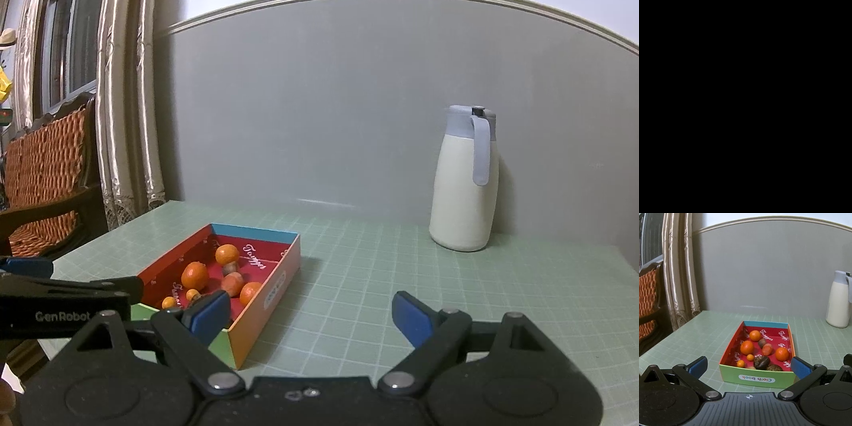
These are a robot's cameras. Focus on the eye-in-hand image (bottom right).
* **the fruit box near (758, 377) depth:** 24.2 centimeters
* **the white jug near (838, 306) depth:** 45.6 centimeters
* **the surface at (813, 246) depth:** 50.5 centimeters
